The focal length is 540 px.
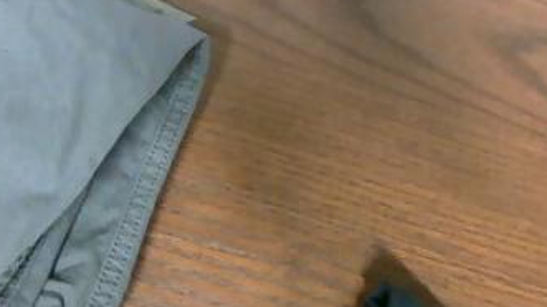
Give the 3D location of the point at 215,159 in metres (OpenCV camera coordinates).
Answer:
(-0.033, 0.004, 0.317)

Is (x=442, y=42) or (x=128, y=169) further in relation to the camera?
(x=442, y=42)

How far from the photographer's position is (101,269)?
0.879ft

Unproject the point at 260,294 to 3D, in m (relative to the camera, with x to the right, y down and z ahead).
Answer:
(-0.007, 0.079, 0.299)

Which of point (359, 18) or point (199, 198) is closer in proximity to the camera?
point (199, 198)

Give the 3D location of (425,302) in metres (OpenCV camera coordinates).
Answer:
(0.090, 0.088, 0.305)

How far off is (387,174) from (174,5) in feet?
0.544

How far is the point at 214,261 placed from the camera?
0.989ft

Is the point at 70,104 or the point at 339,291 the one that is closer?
the point at 70,104

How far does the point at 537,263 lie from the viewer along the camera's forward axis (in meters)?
0.317

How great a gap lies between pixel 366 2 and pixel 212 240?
0.600 ft

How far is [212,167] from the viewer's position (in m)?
0.316

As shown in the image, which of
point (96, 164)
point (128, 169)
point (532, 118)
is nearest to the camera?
point (96, 164)

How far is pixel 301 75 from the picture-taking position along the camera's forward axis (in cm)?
33.7

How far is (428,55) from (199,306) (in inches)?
8.38

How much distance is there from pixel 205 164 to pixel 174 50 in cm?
7.5

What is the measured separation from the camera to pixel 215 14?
0.342 m

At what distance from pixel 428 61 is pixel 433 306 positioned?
0.157 metres

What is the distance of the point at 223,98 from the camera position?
328mm

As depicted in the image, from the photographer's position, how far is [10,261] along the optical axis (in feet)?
0.778

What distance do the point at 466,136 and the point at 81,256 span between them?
0.235 m

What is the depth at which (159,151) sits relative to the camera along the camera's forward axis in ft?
0.939

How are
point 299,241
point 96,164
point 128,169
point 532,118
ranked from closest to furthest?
point 96,164 < point 128,169 < point 299,241 < point 532,118
